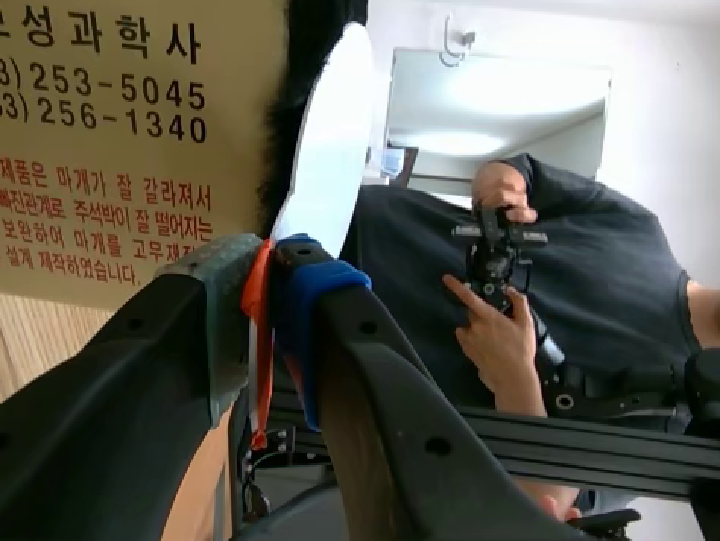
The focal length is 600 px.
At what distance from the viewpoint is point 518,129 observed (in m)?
2.919

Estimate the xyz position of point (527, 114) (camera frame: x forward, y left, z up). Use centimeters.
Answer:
(281.5, -78.8, 73.6)

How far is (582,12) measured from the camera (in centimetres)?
248.2

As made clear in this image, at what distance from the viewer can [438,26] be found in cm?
253.1

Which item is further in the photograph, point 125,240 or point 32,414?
point 125,240

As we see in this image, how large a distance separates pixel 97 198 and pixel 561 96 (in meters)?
2.824

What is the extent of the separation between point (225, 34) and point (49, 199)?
6.6 cm

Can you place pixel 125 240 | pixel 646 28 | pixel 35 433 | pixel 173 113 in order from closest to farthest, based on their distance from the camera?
pixel 35 433, pixel 173 113, pixel 125 240, pixel 646 28

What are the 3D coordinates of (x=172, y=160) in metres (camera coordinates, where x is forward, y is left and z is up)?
(0.133, 0.043, 0.025)

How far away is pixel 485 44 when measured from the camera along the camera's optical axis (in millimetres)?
2536

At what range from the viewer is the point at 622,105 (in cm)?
253.5

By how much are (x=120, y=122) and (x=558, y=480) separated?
0.790m

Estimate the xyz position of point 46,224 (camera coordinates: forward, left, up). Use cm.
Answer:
(14.8, 8.1, 1.2)

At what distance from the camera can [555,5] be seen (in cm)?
244.1

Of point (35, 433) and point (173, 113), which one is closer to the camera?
point (35, 433)

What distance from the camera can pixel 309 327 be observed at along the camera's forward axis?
9.7 cm

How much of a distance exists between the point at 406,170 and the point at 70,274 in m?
2.725

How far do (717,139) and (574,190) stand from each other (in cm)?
190.6

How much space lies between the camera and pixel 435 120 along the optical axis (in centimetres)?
288.0

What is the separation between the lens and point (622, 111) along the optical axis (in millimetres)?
2537

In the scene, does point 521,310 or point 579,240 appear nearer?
point 521,310

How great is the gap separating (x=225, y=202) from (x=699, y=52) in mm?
2914

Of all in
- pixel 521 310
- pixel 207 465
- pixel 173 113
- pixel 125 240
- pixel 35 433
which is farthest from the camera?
pixel 521 310
